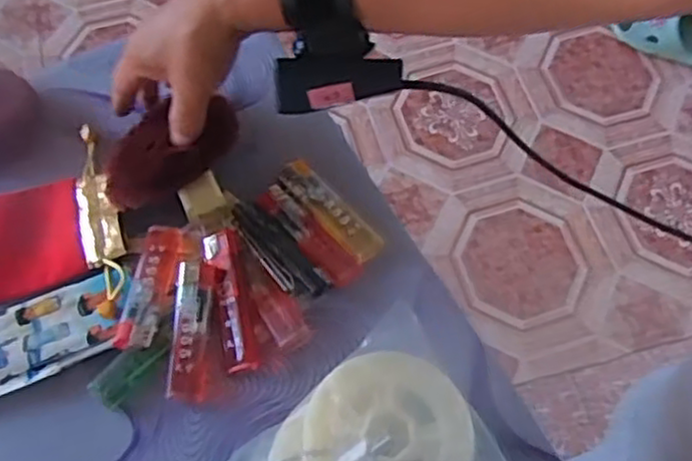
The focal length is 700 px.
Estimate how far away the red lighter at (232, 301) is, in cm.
43.0
